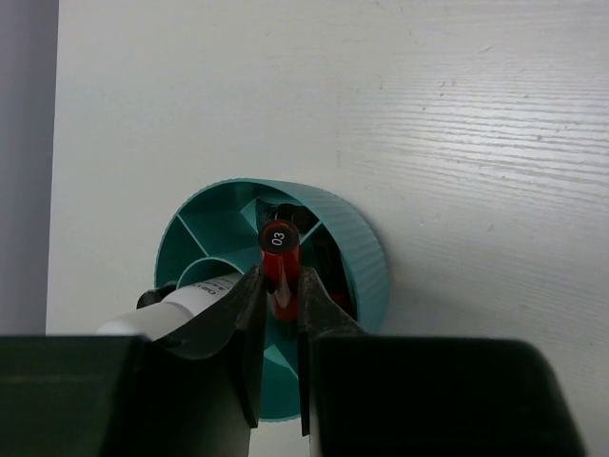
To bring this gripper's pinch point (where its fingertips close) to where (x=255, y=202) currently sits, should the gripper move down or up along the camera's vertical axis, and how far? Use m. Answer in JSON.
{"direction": "up", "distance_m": 0.040}

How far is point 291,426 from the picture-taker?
13.03 inches

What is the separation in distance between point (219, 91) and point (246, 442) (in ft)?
1.017

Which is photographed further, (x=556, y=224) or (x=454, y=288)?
(x=454, y=288)

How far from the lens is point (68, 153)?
0.445 metres

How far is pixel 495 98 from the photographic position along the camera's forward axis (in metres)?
0.240

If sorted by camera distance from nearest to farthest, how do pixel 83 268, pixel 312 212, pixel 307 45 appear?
pixel 312 212 → pixel 307 45 → pixel 83 268

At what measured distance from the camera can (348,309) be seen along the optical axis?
0.206 m

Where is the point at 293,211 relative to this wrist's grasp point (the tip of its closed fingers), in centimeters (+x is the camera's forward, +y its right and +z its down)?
(6.2, 0.3, -2.8)

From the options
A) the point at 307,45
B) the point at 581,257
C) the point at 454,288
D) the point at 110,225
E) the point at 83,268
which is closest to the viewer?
the point at 581,257

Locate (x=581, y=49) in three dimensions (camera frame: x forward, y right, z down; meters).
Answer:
(0.218, 0.167, -0.108)

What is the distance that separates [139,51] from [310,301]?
1.248 ft

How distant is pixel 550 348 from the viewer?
0.775 feet

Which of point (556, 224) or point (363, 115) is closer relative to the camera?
point (556, 224)

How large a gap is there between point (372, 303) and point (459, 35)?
0.609 ft

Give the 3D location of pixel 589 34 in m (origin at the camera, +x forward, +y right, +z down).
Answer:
(0.216, 0.170, -0.115)

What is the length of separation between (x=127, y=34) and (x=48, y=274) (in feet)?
1.047

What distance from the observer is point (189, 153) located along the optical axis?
1.178 ft

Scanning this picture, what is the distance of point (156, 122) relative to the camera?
14.79 inches

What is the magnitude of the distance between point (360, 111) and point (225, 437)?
0.830 feet

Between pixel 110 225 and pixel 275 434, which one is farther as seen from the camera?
pixel 110 225

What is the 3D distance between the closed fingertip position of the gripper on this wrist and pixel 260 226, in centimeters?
11.8

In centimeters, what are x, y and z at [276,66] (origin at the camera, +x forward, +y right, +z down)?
(30.9, -1.7, -13.8)

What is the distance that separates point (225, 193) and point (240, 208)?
0.042 metres

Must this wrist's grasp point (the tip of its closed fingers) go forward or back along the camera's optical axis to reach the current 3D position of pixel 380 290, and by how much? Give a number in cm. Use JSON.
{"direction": "forward", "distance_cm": 8.7}

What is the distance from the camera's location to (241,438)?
8.2cm

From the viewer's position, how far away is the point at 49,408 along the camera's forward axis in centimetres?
3.0
